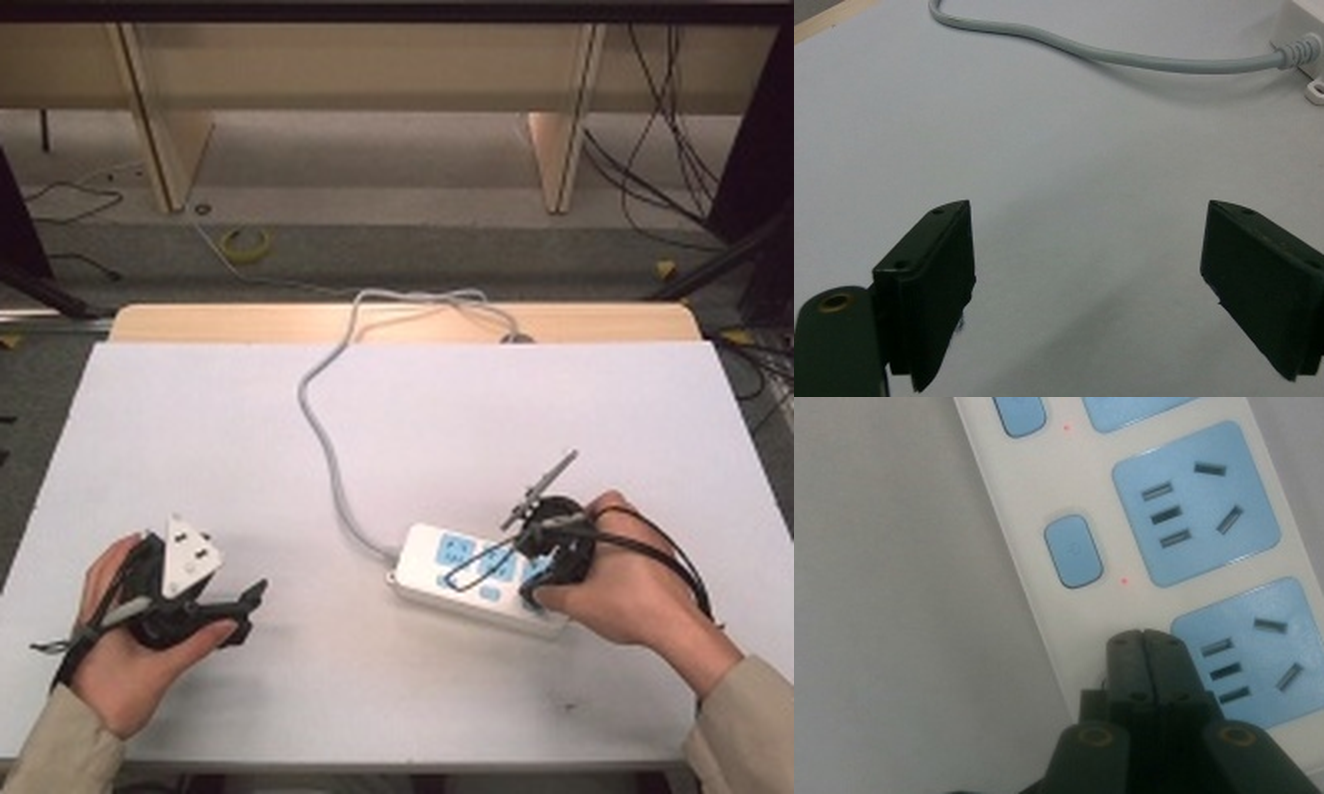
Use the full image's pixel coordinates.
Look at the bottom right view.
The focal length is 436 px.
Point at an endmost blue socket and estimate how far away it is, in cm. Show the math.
Location: (1255, 657)
Edge pixels: (1232, 596), (1281, 727)
Apparent size = sqrt((1281 - 1232)^2 + (727 - 596)^2) = 140 px
Actual size: about 3.5 cm
Depth = focal length * actual size / apparent size = 436 * 3.5 / 140 = 10.9 cm
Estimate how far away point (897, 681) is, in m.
0.142
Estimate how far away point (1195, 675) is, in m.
0.081
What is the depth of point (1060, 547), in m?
0.111
